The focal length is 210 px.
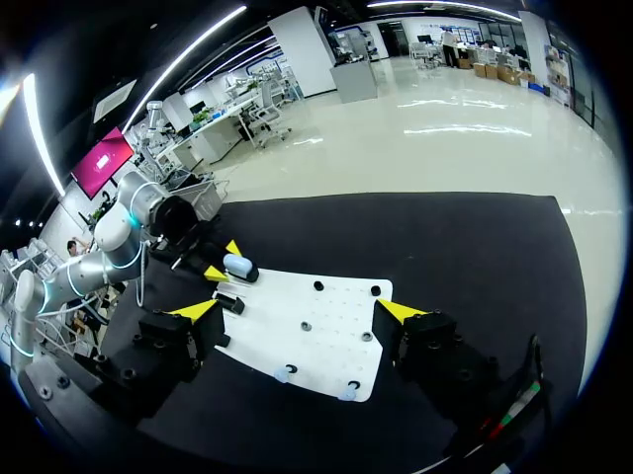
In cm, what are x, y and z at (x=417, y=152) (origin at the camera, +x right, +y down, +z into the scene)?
(102.6, -71.1, 160.6)

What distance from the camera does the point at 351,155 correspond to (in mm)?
1955

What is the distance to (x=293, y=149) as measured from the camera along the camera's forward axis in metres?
2.56

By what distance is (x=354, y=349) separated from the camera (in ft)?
0.70

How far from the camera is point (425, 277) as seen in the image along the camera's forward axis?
9.47 inches

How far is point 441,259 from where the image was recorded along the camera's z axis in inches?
9.70

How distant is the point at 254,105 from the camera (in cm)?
305.4

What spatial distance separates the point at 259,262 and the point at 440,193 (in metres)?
0.36

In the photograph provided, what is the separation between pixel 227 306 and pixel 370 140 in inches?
87.00

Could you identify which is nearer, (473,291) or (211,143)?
(473,291)

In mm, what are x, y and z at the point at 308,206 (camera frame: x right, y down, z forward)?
(7, -49, 427)

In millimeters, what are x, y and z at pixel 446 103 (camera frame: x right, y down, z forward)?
(2122, -1914, 2150)

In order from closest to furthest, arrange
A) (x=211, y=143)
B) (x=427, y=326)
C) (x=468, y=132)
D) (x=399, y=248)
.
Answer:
(x=427, y=326) → (x=399, y=248) → (x=468, y=132) → (x=211, y=143)

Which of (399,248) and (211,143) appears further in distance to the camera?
(211,143)

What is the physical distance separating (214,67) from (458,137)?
20.344ft

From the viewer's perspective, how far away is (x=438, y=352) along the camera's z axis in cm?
5.1

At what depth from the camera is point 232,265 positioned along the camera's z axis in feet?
1.01

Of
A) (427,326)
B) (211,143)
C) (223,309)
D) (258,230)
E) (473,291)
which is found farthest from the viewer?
(211,143)

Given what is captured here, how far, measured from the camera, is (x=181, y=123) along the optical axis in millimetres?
4924

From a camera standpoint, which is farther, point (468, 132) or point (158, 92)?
point (158, 92)

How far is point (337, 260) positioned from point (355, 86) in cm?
376.6

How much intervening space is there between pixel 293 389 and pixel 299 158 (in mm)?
2348

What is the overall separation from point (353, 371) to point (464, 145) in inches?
84.63
